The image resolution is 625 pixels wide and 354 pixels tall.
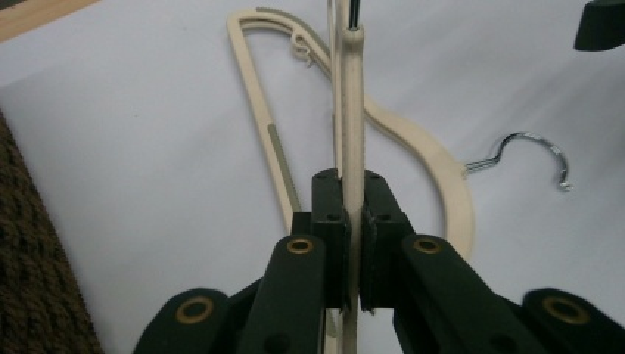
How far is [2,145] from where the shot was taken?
0.222 m

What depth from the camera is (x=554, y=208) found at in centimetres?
21.6

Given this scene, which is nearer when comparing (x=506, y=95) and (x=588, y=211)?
(x=588, y=211)

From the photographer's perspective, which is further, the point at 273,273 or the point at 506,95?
the point at 506,95

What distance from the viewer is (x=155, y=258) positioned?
20.4 centimetres

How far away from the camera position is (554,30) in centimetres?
30.0

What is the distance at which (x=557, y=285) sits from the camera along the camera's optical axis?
192mm

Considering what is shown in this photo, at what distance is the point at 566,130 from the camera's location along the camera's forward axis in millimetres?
247

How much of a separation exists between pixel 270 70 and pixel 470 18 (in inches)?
8.00

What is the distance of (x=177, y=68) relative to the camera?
0.285 meters

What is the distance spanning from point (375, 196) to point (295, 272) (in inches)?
1.46

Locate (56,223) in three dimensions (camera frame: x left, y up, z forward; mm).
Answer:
(175, -32, 216)

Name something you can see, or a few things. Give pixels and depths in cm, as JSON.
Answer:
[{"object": "bar", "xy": [353, 95], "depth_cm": 8.1}]

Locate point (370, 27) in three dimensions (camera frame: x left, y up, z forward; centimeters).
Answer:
(-5.6, 14.4, 30.6)

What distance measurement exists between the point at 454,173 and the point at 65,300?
0.249m

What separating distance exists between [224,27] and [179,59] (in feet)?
0.187

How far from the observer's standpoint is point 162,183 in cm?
23.0

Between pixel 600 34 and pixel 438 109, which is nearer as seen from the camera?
pixel 600 34
